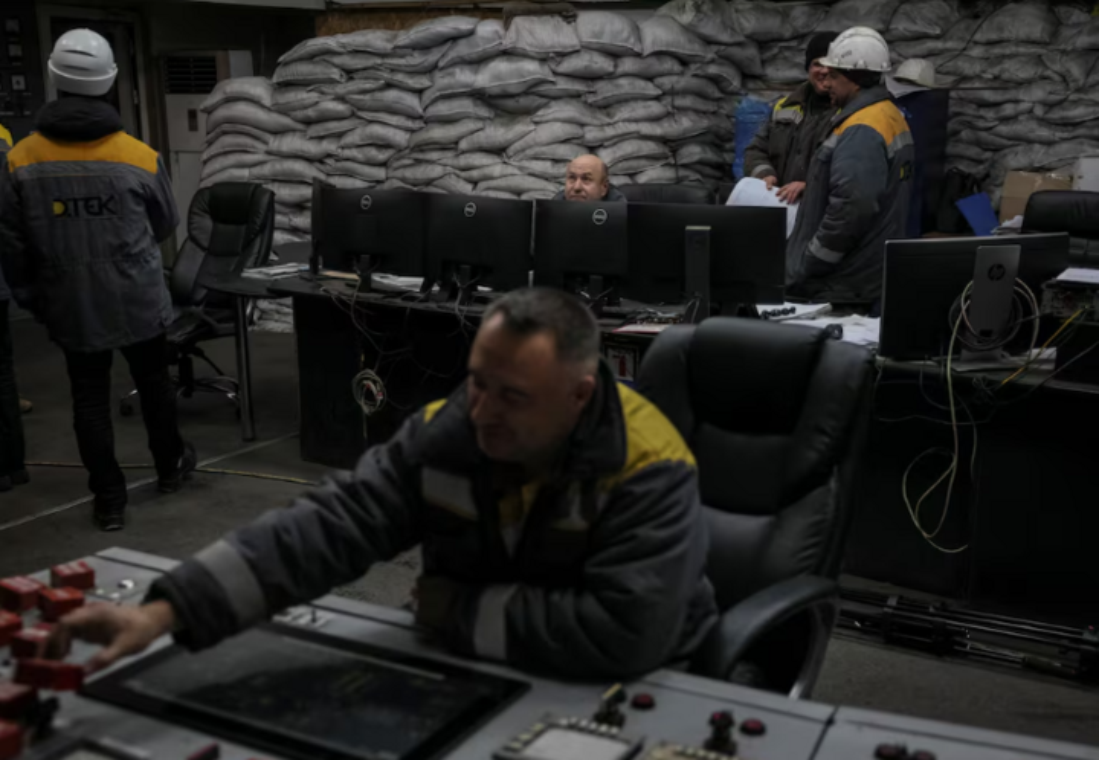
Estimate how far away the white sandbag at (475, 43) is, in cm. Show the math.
Edge pixels: (439, 68), (501, 22)
Physical size ~ 42.9 cm
Size in the image = sqrt((501 - 439)**2 + (68 - 22)**2) = 77 px
Focal length ~ 1160 px
Distance = focal length * physical size / size in the image = 1160 * 42.9 / 77 = 646.3 cm
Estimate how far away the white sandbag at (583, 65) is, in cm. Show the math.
Edge pixels: (553, 61), (614, 70)
Physical size ~ 32.6 cm
Size in the image = sqrt((614 - 553)**2 + (70 - 61)**2) = 62 px
Distance = focal length * physical size / size in the image = 1160 * 32.6 / 62 = 609.9 cm
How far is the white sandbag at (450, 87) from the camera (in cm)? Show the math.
Edge pixels: (422, 106), (478, 65)
Physical size ~ 39.1 cm
Size in the image = sqrt((478 - 422)**2 + (106 - 65)**2) = 69 px
Distance = focal length * physical size / size in the image = 1160 * 39.1 / 69 = 657.3 cm
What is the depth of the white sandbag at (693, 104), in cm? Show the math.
Edge pixels: (660, 99), (719, 106)
Physical size ~ 32.3 cm
Size in the image = sqrt((719 - 660)**2 + (106 - 99)**2) = 59 px
Distance = focal length * physical size / size in the image = 1160 * 32.3 / 59 = 635.1 cm
